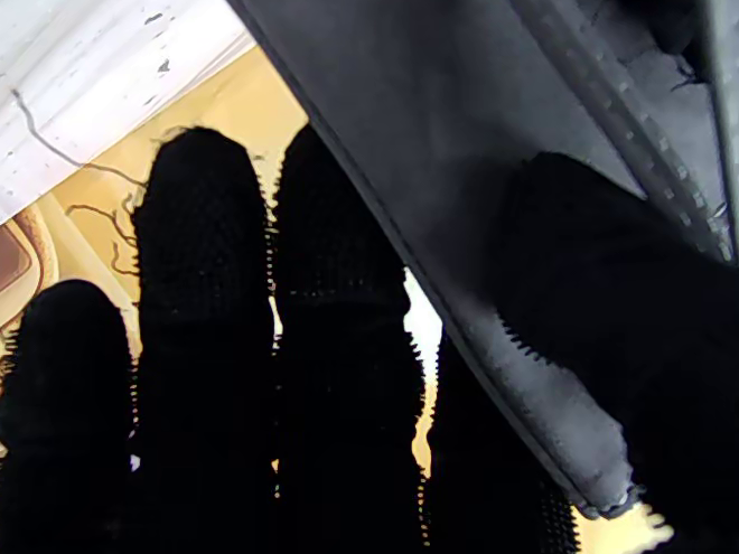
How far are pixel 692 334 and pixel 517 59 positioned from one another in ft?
0.181

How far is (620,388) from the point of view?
0.068 metres

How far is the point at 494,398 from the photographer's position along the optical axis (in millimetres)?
101

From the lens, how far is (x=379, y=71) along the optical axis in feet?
0.304

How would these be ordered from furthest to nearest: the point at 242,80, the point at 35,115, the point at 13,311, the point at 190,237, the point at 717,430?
the point at 242,80
the point at 13,311
the point at 35,115
the point at 190,237
the point at 717,430

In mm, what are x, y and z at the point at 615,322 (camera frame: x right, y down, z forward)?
(27, 5, 70)

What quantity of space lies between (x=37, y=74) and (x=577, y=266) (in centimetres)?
27.8

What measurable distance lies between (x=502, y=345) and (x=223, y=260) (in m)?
0.046

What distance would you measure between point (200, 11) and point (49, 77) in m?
0.105

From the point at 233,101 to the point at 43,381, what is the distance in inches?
18.51

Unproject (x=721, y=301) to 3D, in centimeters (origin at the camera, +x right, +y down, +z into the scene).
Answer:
(3.6, 0.3, 6.4)

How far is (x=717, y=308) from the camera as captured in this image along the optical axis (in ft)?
0.209

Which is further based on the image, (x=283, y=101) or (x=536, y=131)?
(x=283, y=101)

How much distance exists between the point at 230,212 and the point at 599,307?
0.176ft

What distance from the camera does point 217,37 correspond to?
0.428 metres

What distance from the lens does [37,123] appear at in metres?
0.327

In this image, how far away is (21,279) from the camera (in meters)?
0.467

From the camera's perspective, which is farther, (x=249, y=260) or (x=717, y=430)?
(x=249, y=260)

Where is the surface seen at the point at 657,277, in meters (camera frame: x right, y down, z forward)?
(0.032, 0.000, 0.070)

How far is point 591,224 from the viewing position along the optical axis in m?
0.079

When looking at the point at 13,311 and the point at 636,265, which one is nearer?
the point at 636,265

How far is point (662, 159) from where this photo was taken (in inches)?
3.90

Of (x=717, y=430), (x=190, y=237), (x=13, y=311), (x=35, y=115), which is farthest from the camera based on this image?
(x=13, y=311)
